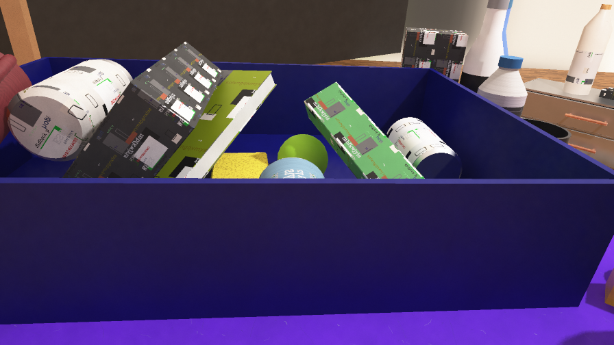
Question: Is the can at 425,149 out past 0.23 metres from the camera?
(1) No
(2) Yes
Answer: 2

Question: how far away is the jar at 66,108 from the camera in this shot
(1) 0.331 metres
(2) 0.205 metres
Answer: 1

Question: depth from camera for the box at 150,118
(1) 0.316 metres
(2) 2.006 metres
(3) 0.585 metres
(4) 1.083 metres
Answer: 1

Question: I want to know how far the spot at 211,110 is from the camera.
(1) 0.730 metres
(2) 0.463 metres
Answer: 2

